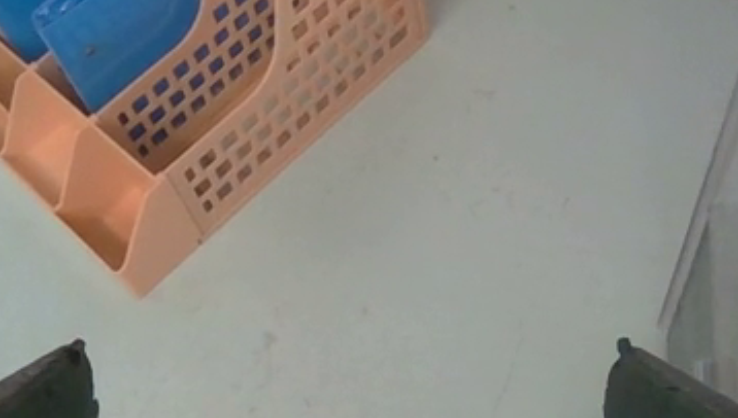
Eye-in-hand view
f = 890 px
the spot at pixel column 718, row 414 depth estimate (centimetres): 10.9
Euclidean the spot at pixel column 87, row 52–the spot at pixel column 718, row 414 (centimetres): 58.1
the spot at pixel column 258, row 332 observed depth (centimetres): 63.0
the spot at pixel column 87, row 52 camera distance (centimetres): 62.1
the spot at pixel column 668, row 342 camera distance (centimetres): 56.8
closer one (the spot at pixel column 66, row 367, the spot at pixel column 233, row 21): spot at pixel column 66, row 367
